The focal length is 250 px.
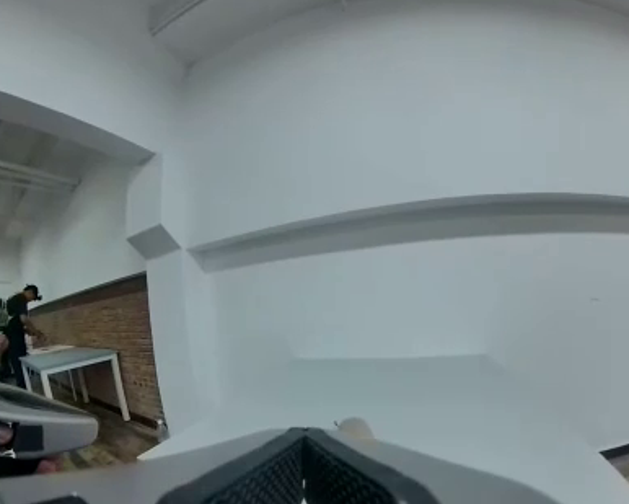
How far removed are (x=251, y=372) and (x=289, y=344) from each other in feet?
1.107

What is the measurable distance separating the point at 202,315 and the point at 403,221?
4.394 ft

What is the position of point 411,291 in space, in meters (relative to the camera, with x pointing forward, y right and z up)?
(1.164, 0.480, -0.180)

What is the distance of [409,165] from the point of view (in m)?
1.116

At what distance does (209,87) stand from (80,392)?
3.773m

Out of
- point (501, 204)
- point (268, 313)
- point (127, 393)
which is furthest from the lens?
point (127, 393)

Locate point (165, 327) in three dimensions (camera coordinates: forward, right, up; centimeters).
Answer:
(143.3, -100.6, -46.7)

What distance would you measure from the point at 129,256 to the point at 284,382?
1.748 metres

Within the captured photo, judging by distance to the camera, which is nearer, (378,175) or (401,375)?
(401,375)

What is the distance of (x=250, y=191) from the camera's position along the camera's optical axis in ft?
4.502

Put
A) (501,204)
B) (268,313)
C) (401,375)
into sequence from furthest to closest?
(268,313) → (501,204) → (401,375)

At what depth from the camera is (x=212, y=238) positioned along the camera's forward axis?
1.418m

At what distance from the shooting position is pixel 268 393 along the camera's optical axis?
0.796 metres

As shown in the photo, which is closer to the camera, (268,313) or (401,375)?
(401,375)

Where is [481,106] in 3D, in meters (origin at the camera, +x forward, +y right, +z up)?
(1.044, 0.803, 0.745)

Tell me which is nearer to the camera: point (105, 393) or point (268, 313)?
point (268, 313)

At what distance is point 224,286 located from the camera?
59.87 inches

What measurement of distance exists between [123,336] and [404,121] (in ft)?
9.076

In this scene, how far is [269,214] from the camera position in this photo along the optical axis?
1310mm

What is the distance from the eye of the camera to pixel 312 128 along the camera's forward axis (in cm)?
130.4

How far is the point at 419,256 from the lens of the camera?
3.861 ft

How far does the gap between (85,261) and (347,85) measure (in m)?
2.883

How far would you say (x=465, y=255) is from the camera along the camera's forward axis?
110.8 cm
